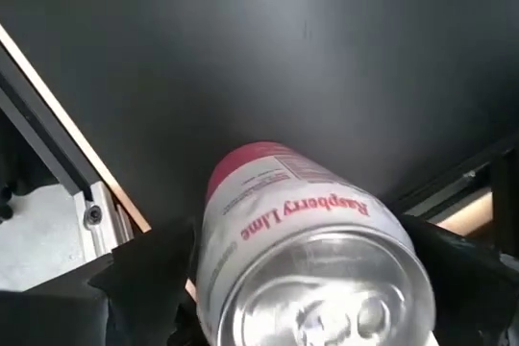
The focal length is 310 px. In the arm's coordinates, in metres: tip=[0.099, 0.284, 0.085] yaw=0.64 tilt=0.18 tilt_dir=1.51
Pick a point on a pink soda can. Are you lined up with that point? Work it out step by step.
Pink soda can: pixel (288, 231)
Spot straight below the gripper: (293, 227)
Gap right in the picture ≈ -0.009 m
Gap up in the picture ≈ 0.016 m
Picture right, in the arm's axes = (cos(yaw), sin(yaw)) = (cos(0.64), sin(0.64)) = (0.802, 0.597)
Picture up, in the arm's axes = (-sin(yaw), cos(yaw)) = (-0.597, 0.802)
Move = gap right * picture right + gap up * picture up = -0.009 * (0.802, 0.597) + 0.016 * (-0.597, 0.802) = (-0.017, 0.007) m
New position = tip + move = (0.099, 0.284) + (-0.017, 0.007) = (0.082, 0.291) m
Length of the move = sqrt((-0.017)^2 + 0.007^2) = 0.018 m
Lined up (within 0.02 m)? 0.018 < 0.02, so yes
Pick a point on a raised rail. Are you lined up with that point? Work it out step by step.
Raised rail: pixel (39, 106)
Spot straight below the gripper: (293, 227)
Gap right in the picture ≈ -0.122 m
Gap up in the picture ≈ 0.040 m
Picture right, in the arm's axes = (cos(yaw), sin(yaw)) = (cos(0.64), sin(0.64)) = (0.802, 0.597)
Picture up, in the arm's axes = (-sin(yaw), cos(yaw)) = (-0.597, 0.802)
Move = gap right * picture right + gap up * picture up = -0.122 * (0.802, 0.597) + 0.040 * (-0.597, 0.802) = (-0.122, -0.041) m
New position = tip + move = (0.099, 0.284) + (-0.122, -0.041) = (-0.023, 0.243) m
Length of the move = sqrt((-0.122)^2 + (-0.041)^2) = 0.129 m
Lined up (within 0.02 m)? 0.129 >= 0.02, so no
